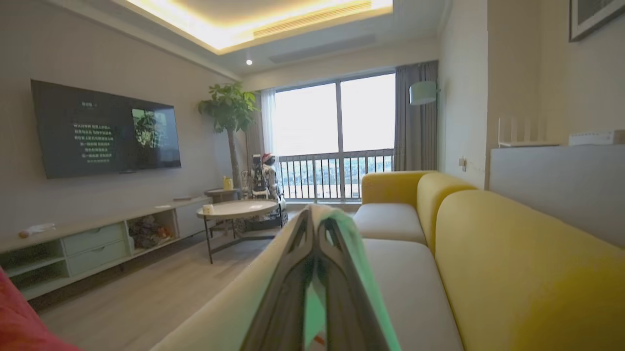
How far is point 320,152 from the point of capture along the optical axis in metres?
3.742

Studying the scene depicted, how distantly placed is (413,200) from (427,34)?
211.8 centimetres

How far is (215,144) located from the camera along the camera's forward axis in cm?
335.7

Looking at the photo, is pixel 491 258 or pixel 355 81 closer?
pixel 491 258

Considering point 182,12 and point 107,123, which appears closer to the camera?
point 107,123

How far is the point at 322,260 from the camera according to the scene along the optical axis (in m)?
0.078

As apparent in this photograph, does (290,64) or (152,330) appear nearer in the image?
(152,330)

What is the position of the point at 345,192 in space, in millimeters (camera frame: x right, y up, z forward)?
(500, -257, 3620)

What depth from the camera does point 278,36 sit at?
298.4cm

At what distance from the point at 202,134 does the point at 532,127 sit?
3249 millimetres

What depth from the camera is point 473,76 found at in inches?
63.91

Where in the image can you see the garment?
(371, 292)

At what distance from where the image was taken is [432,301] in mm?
880

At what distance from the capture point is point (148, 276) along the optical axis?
199.0cm

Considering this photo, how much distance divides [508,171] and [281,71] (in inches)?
133.23

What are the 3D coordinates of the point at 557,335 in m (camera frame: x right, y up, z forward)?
(0.394, -0.257, 0.367)

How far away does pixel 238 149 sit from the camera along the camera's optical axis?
351.4cm

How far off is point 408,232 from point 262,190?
70.41 inches
